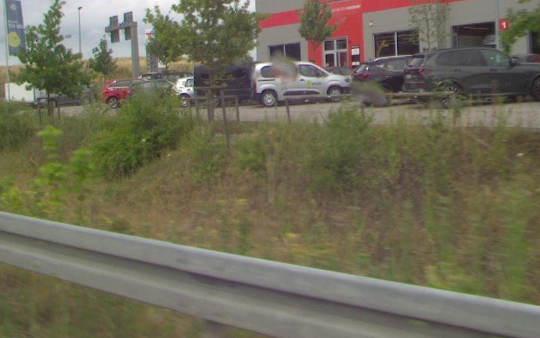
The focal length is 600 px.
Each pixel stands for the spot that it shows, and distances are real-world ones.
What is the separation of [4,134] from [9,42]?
20.3 m

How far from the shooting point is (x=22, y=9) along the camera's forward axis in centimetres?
4485

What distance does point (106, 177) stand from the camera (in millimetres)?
17441

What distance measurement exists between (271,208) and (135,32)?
57662mm

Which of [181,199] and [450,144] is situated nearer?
[450,144]

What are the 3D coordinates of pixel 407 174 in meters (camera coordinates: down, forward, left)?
(0.10, 11.30, -2.57)

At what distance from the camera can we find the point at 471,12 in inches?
1426

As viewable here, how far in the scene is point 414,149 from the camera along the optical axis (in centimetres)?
1105

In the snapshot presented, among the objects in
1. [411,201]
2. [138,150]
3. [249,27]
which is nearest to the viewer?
[411,201]

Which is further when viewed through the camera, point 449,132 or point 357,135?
point 357,135

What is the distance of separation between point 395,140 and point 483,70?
7869 millimetres

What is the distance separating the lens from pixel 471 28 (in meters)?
39.5

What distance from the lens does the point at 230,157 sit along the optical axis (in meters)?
15.1

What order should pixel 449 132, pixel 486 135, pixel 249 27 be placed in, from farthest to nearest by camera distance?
pixel 249 27
pixel 486 135
pixel 449 132

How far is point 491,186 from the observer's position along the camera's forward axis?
9.96 meters

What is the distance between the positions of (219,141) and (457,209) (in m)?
7.48

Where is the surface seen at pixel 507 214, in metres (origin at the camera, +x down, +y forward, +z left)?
(0.62, 8.70, -3.41)

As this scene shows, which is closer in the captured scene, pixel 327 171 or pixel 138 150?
pixel 327 171

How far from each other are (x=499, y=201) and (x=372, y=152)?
4274mm

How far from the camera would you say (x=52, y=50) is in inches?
890

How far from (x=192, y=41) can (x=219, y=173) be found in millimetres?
3187

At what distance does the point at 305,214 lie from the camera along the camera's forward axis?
11938mm

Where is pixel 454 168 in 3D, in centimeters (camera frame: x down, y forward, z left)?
(-1, 1093, -335)
